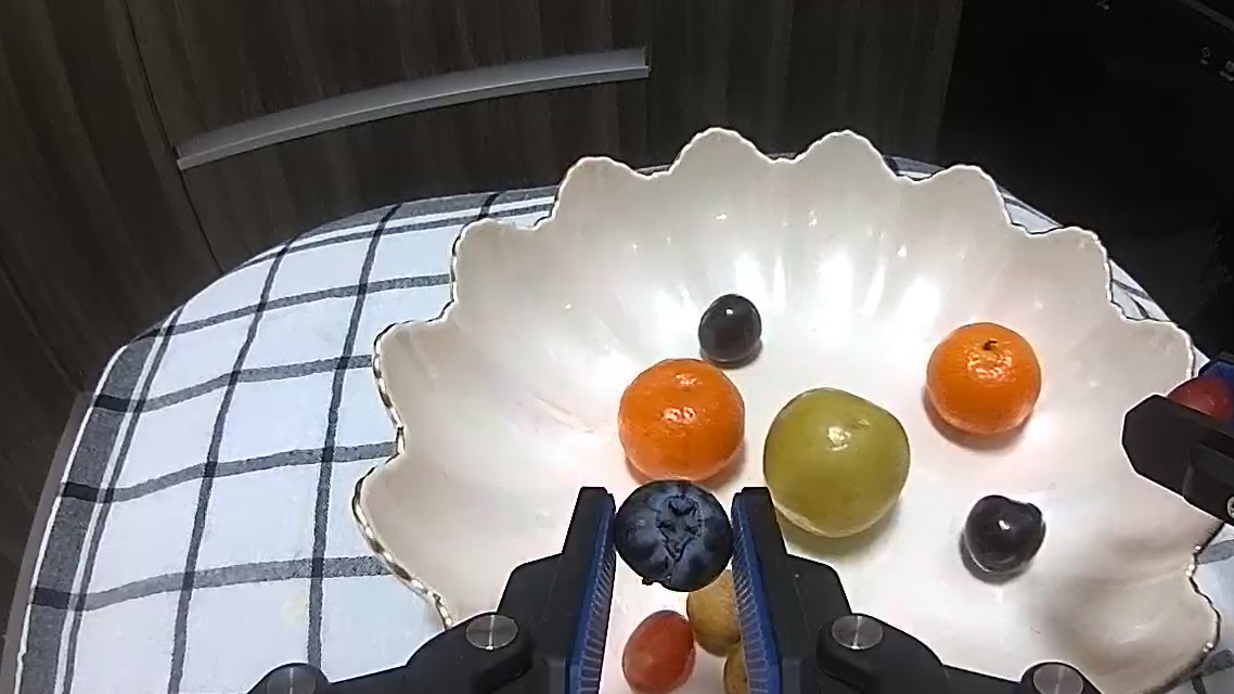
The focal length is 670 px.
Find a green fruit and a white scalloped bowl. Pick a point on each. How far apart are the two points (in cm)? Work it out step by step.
Green fruit: pixel (833, 449), depth: about 19.3 cm
White scalloped bowl: pixel (857, 262), depth: about 29.4 cm
Difference across the image: about 7.6 cm
Depth difference = 29.4 - 19.3 = 10.1 cm
Total distance = sqrt(difference across the image^2 + depth difference^2) = sqrt(7.6^2 + 10.1^2) = 12.6 cm
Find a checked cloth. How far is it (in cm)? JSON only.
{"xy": [201, 551], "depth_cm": 20.4}
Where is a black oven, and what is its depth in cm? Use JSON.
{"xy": [1170, 120], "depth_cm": 46.3}
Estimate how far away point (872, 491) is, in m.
0.193
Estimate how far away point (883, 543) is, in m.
0.214
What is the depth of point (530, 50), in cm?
67.6
